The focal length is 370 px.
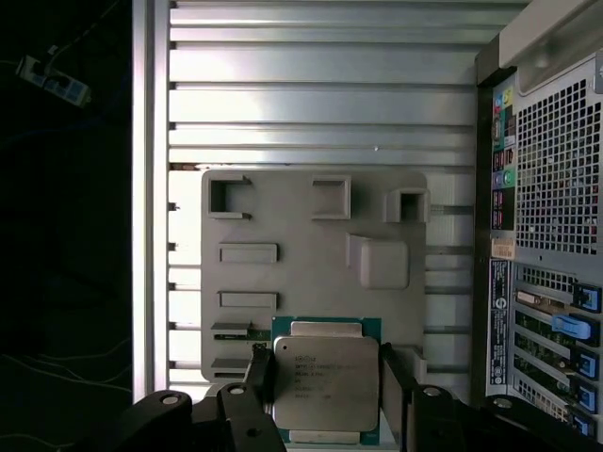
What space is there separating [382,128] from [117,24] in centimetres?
117.6

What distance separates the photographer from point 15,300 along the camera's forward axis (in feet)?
3.975

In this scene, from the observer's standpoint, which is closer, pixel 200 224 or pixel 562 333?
pixel 562 333

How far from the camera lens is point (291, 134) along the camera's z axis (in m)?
0.366

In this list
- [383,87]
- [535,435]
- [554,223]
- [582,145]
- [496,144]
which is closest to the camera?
[535,435]

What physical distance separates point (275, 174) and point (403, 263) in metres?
0.179

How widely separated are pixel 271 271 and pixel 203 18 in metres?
0.258

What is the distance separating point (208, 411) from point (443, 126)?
0.343 m

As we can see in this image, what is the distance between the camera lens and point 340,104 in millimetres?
364

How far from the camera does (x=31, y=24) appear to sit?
116.8 centimetres

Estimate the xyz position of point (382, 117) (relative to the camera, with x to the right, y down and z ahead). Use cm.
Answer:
(8.0, -11.3, 36.3)

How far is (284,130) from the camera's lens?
366 mm

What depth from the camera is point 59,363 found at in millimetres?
1227

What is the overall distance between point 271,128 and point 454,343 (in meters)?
0.279

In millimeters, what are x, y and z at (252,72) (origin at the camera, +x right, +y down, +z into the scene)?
(-46, -158, 365)

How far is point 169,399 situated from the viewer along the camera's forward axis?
101mm

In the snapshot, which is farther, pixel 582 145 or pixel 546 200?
pixel 546 200

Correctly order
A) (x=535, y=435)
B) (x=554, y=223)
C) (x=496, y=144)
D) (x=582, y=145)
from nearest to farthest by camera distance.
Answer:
1. (x=535, y=435)
2. (x=582, y=145)
3. (x=554, y=223)
4. (x=496, y=144)

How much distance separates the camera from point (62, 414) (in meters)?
1.237

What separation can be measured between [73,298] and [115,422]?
132.8cm

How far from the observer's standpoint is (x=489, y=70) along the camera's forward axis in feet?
1.053

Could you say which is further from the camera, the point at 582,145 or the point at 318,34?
the point at 318,34

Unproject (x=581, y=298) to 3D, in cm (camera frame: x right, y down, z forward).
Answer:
(17.7, 4.1, 23.2)
